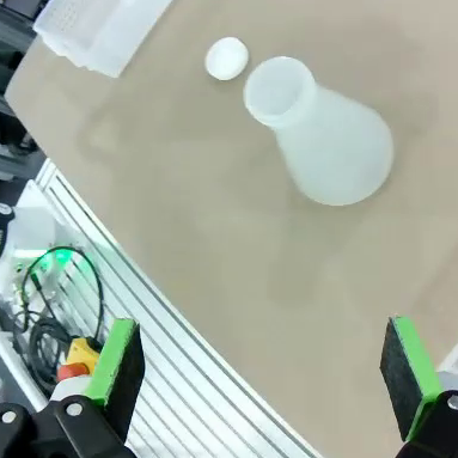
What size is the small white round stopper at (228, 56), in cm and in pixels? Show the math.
True size ≈ 5.5 cm
Edges: (210, 75), (242, 43)
Apparent size = √((242 - 210)² + (75 - 43)²) = 45 px
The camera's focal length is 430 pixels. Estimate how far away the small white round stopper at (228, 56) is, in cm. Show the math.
Depth = focal length · true size / apparent size = 430 · 5.5 / 45 = 52.6 cm
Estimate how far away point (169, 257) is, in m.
0.50
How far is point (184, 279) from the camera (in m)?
0.49
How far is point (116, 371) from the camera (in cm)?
10.8
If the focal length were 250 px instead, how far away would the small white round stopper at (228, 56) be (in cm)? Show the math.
Depth = focal length · true size / apparent size = 250 · 5.5 / 45 = 30.6 cm
